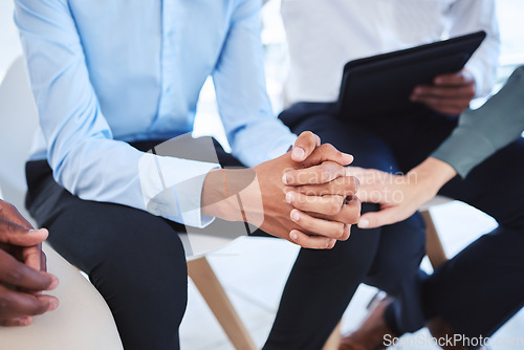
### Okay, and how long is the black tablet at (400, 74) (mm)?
230 mm

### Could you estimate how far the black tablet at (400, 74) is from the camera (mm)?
943 mm

